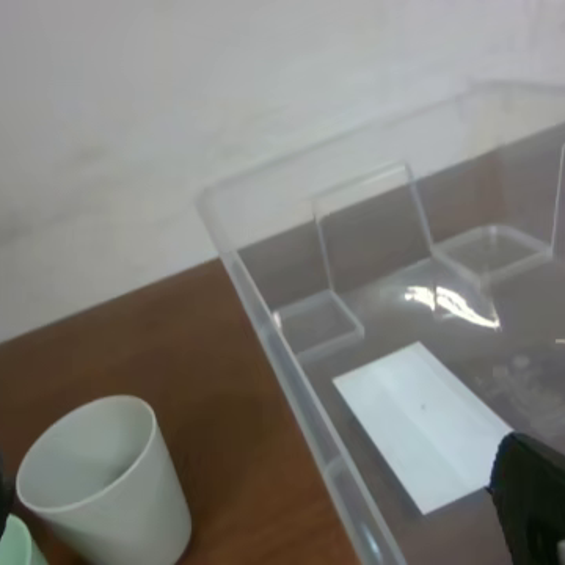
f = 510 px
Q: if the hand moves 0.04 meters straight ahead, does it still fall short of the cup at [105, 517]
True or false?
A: True
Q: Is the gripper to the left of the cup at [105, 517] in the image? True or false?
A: False
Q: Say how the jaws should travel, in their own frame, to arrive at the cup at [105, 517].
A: 0.072 meters to the left, 0.137 meters down, 0.100 meters forward
